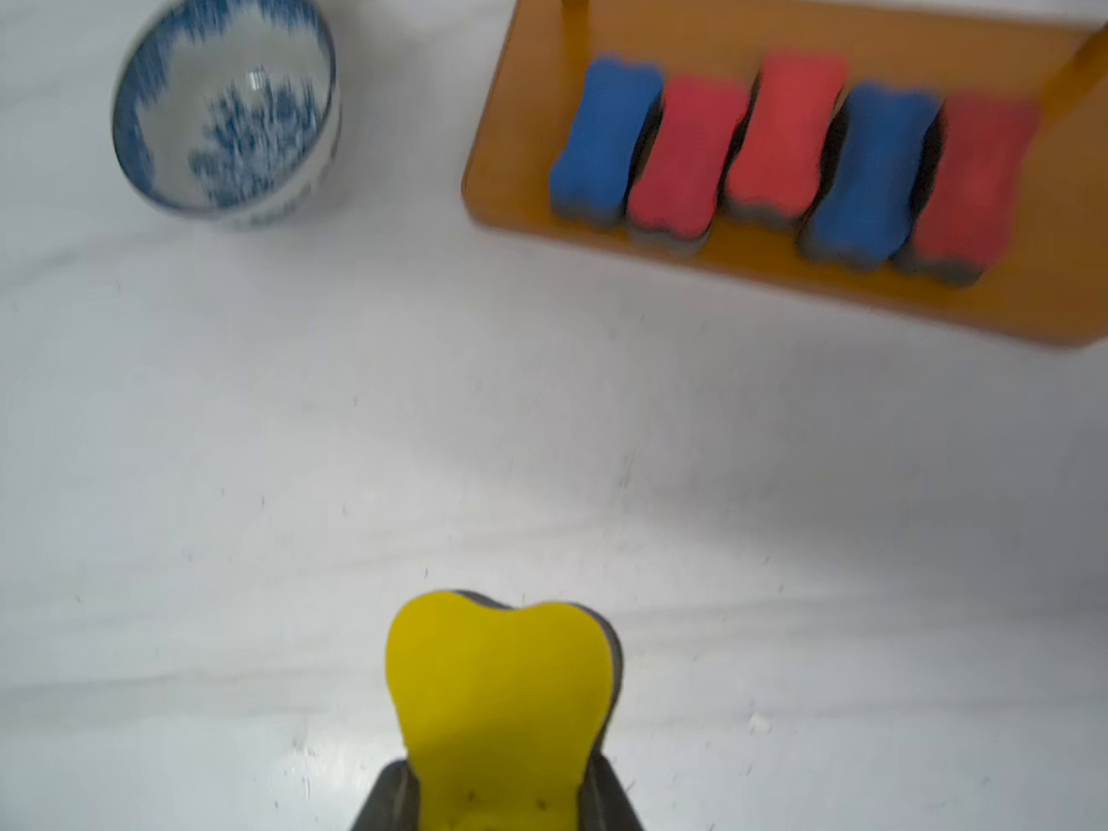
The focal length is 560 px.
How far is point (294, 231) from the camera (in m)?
0.333
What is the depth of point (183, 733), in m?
0.294
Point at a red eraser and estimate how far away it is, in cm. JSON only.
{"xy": [771, 185], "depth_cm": 25.6}
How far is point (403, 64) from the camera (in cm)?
33.9
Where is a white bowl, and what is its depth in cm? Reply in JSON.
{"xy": [228, 104], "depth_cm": 31.8}
